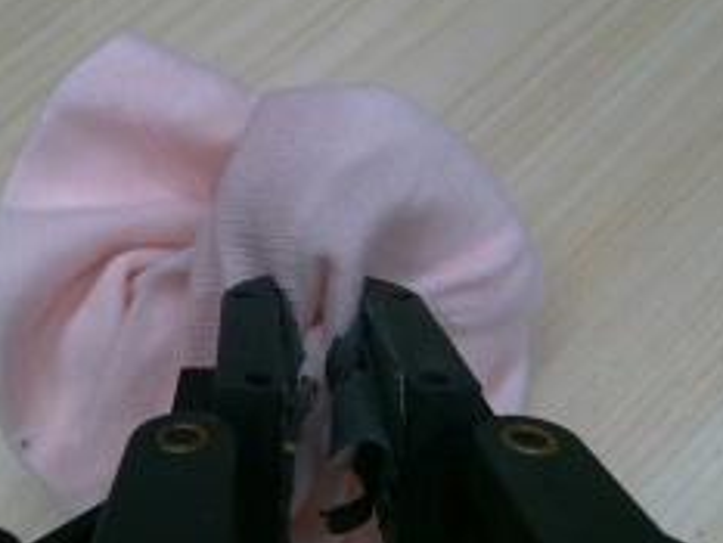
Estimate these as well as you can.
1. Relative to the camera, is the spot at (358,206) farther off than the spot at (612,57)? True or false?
false
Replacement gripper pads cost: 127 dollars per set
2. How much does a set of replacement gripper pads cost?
A set of replacement gripper pads costs 127 dollars.
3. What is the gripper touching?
A soft pink fabric item
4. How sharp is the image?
Slightly blurry and low resolution
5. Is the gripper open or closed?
Mostly closed, with fabric between the jaws
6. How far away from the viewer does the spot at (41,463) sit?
11.1cm
